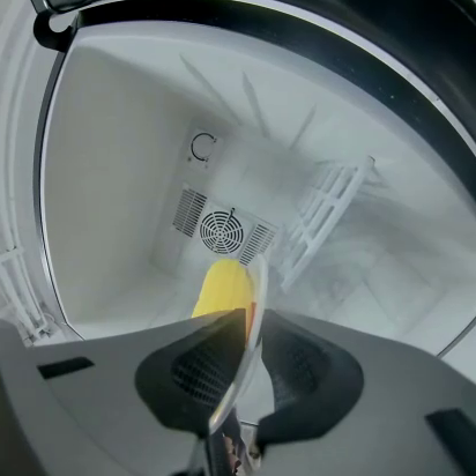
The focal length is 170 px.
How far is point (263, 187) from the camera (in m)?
0.283
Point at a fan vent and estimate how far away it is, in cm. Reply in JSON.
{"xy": [192, 202], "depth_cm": 30.7}
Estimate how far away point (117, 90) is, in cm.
12.0
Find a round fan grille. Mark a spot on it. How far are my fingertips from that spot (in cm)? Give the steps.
Where the fingertips would meet: at (241, 305), depth ≈ 10.7 cm
Round fan grille: at (220, 231), depth ≈ 31.2 cm
Ahead = object depth - fingertip depth = 31.2 - 10.7 = 20.5 cm
Right of the fingertips ≈ -5.1 cm
Down from the fingertips ≈ -3.8 cm
Total distance = √(ahead² + right² + down²) = √(20.5² + (-5.1)² + (-3.8)²) = 21.5 cm
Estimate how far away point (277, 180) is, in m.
0.276
